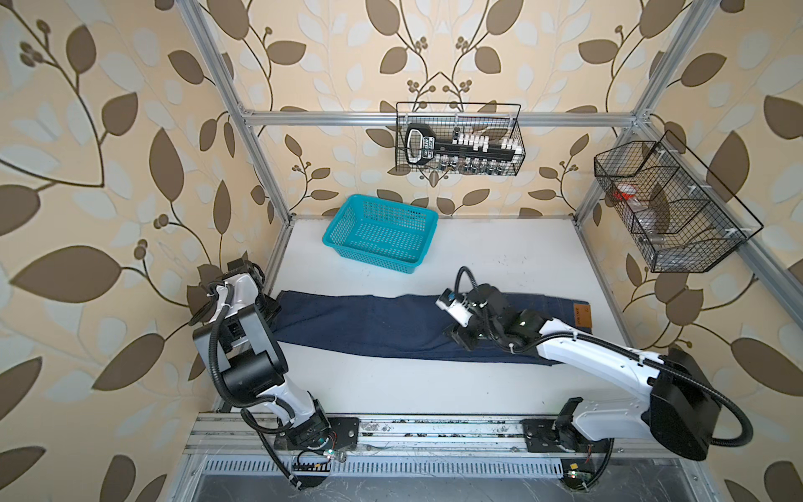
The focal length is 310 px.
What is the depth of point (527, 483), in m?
0.696
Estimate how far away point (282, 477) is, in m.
0.700
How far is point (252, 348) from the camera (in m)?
0.472
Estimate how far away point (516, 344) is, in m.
0.579
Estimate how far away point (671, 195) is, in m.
0.786
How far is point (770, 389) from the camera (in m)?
0.598
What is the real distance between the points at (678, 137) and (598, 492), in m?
0.870
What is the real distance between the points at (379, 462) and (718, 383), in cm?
80.4
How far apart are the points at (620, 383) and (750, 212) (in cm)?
46.0
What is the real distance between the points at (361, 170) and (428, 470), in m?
0.910
